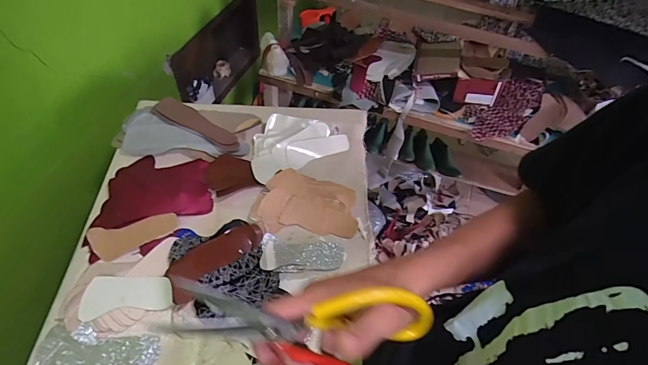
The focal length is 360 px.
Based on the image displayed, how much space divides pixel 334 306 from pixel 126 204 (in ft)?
2.150

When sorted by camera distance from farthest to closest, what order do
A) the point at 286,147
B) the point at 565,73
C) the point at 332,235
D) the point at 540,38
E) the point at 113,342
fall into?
the point at 565,73 > the point at 540,38 > the point at 286,147 > the point at 332,235 > the point at 113,342

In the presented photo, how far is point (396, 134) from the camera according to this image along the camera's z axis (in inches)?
50.46

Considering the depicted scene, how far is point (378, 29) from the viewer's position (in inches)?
53.19

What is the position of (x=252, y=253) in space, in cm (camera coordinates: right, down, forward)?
(-14.3, 14.1, 72.0)

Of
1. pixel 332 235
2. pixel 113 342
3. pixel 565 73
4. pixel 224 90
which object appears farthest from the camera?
pixel 224 90

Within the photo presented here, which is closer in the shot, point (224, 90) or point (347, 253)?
point (347, 253)

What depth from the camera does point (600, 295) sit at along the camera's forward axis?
0.205m

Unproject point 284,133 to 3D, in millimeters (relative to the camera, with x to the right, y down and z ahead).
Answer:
(-101, -123, 912)

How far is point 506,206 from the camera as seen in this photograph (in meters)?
0.394

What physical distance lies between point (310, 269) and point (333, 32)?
0.870 m

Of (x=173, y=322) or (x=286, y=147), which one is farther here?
(x=286, y=147)

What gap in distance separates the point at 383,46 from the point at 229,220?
0.859m

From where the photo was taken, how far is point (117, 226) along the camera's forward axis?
0.732 metres

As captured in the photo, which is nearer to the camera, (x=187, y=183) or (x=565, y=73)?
(x=187, y=183)

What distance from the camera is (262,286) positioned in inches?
27.31

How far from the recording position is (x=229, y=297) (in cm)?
67.0

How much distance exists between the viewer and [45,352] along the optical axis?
1.976 feet

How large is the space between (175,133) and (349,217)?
0.462 metres

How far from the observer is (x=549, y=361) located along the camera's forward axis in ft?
0.735

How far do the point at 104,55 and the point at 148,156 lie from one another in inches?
19.07

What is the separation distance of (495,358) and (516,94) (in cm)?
111.4

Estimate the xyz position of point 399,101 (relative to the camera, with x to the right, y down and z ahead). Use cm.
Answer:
(24.9, -26.7, 118.8)
